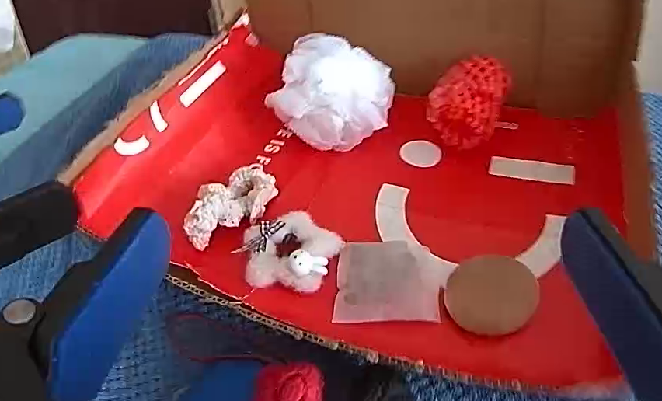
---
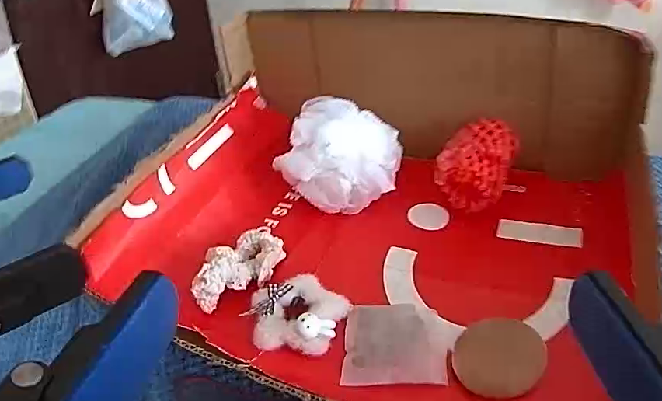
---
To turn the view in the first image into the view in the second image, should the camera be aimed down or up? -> up
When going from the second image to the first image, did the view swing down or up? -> down
